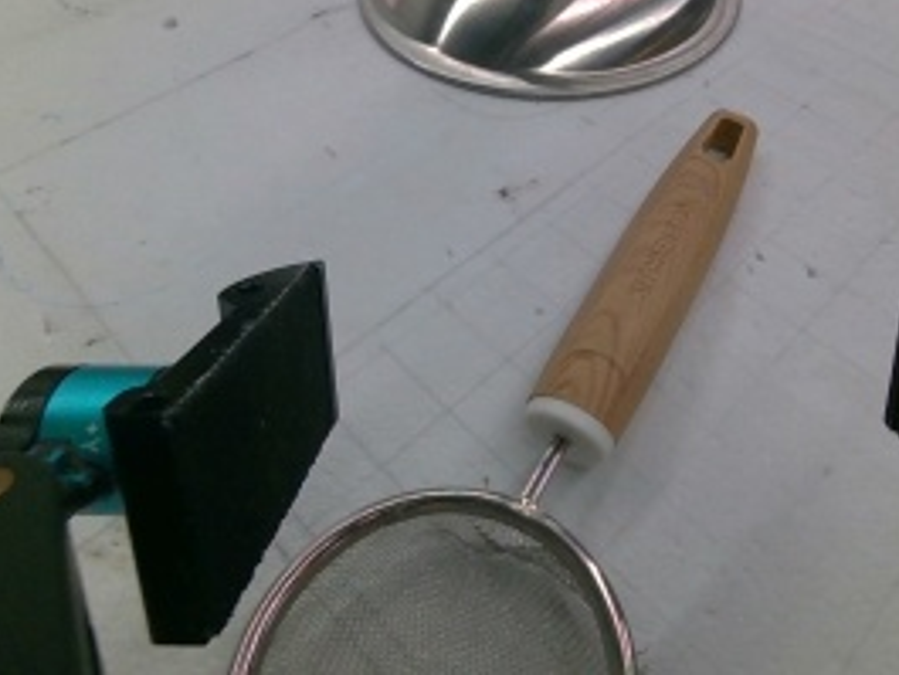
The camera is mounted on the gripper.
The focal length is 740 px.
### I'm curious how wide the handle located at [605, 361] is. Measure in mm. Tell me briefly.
roughly 22 mm

